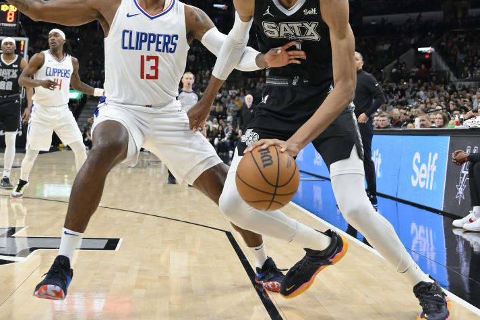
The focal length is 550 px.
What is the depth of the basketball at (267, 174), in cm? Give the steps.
Opposite edges: (271, 145), (271, 210)
True span ≈ 29.9 cm
Span in the image = 210 − 145 = 65 px
Distance = focal length × true span ÷ span in the image = 550 × 29.9 ÷ 65 = 253.0 cm
